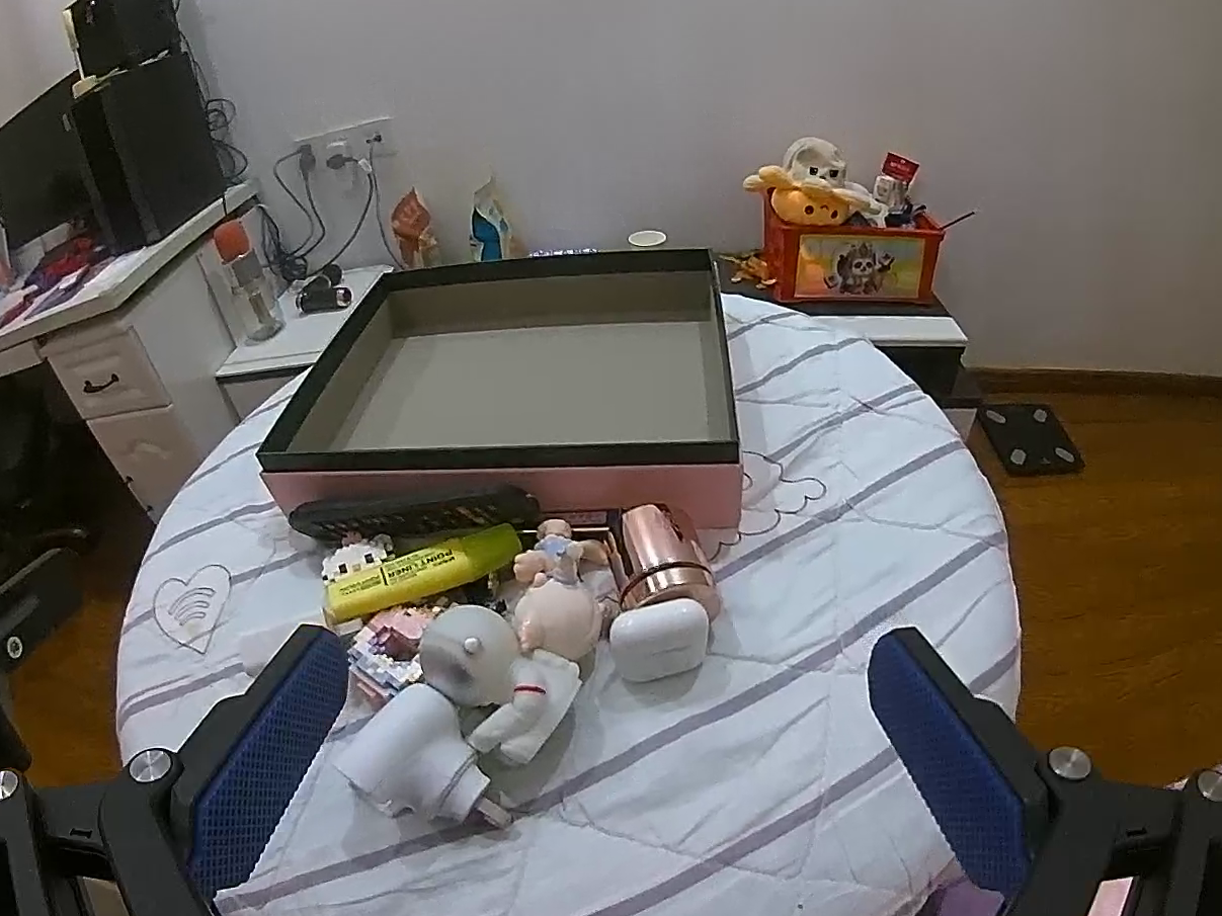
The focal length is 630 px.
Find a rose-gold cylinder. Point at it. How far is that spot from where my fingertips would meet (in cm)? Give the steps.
Where the fingertips would meet: pixel (609, 629), depth ≈ 12.9 cm
Rose-gold cylinder: pixel (663, 560), depth ≈ 27.6 cm
Forward = object depth - fingertip depth = 27.6 - 12.9 = 14.7 cm
Right of the fingertips ≈ 2.5 cm
Down from the fingertips ≈ 0.9 cm
Straight-line distance = sqrt(forward^2 + right^2 + down^2) = sqrt(14.7^2 + 2.5^2 + 0.9^2) = 14.9 cm
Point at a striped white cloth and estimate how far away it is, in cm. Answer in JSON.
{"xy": [725, 839], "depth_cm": 21.1}
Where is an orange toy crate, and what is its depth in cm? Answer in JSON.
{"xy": [831, 263], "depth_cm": 106.0}
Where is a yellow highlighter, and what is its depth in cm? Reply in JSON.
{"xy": [461, 560], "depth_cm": 30.5}
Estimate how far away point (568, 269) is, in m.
0.490
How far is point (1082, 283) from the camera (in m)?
1.245
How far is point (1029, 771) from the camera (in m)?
0.061
